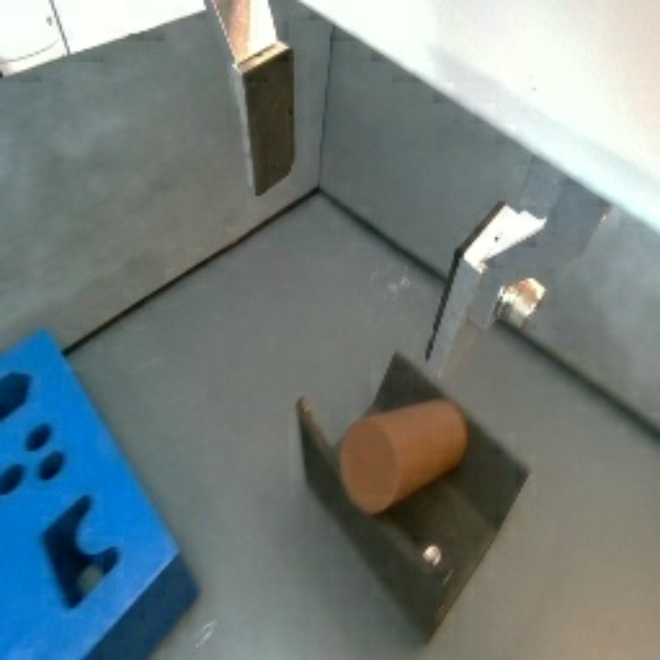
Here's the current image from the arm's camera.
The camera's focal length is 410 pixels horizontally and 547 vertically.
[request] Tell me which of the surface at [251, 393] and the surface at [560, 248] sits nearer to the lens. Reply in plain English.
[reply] It's the surface at [560, 248].
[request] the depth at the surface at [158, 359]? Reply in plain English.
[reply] Somewhere near 40.2 cm.
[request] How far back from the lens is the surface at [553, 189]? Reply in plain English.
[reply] About 9.1 cm.
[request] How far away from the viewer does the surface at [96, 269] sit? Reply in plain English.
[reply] About 42.4 cm from the camera.
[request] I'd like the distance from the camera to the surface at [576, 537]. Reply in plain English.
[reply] Maybe 28.2 cm.
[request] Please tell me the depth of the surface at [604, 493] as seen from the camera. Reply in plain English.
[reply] Roughly 29.8 cm from the viewpoint.
